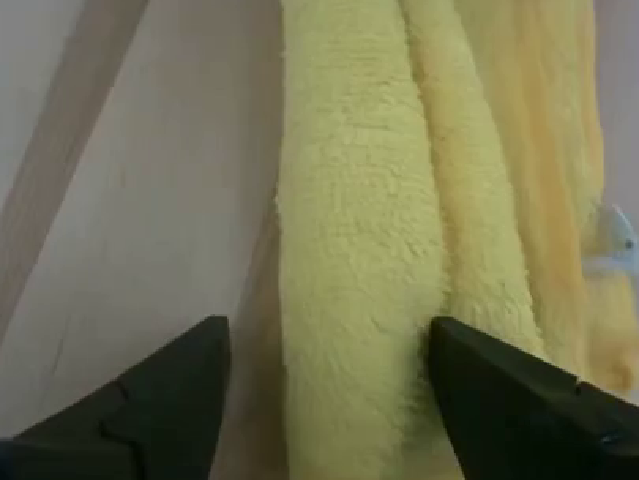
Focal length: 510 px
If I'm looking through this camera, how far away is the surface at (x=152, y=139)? roughly 115 mm
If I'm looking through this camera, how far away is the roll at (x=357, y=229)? roughly 103 mm
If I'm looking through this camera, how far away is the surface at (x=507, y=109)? roughly 133 mm
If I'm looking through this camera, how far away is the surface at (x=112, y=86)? roughly 115 mm
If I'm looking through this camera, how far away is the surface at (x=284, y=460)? roughly 102 mm
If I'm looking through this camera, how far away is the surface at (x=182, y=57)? roughly 123 mm
